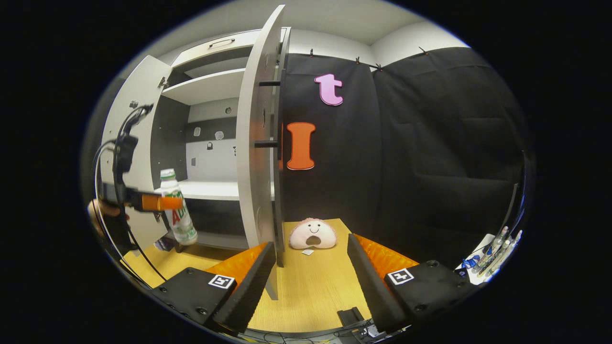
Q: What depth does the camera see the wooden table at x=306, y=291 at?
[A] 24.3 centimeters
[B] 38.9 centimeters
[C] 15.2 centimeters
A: [B]
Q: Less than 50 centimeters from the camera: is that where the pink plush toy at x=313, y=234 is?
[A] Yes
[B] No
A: [B]
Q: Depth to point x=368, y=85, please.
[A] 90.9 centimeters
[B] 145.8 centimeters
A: [A]
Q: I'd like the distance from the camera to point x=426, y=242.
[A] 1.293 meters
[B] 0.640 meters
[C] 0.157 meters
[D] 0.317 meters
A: [B]
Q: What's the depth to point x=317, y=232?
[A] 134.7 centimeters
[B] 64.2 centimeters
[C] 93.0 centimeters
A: [B]
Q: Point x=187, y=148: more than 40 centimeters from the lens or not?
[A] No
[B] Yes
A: [B]
